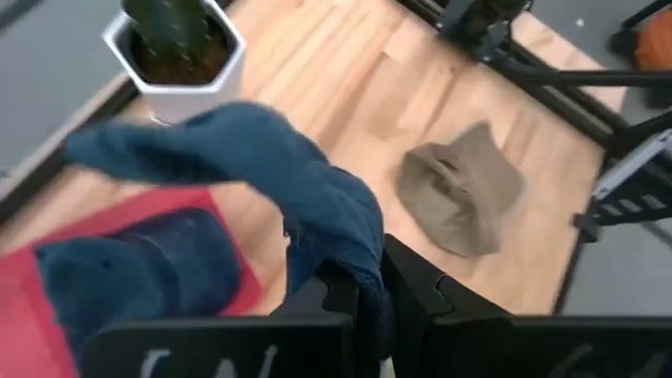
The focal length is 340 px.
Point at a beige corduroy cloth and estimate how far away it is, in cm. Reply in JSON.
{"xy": [460, 184], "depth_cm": 55.3}
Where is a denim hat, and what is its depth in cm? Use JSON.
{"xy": [158, 271], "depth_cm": 39.2}
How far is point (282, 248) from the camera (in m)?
0.49
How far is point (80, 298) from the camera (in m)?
0.37
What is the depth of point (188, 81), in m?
0.39
